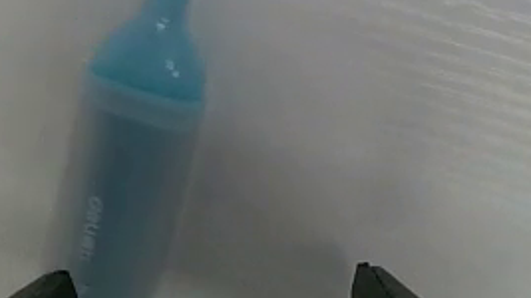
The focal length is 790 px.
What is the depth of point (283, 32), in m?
0.148
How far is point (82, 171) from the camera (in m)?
0.158
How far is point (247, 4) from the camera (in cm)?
14.7
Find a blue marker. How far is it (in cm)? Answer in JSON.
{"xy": [146, 74], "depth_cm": 14.4}
